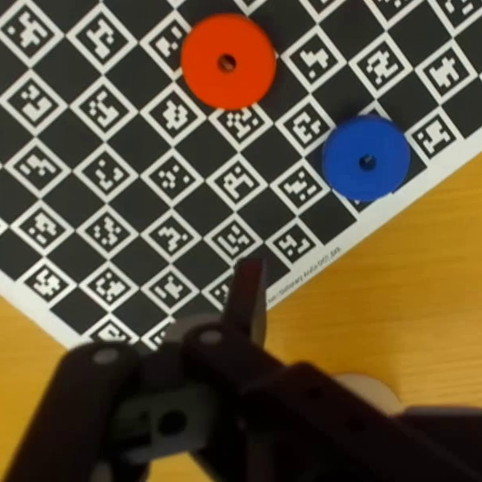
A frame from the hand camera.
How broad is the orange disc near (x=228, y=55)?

3.6 cm

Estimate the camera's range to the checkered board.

23.9 cm

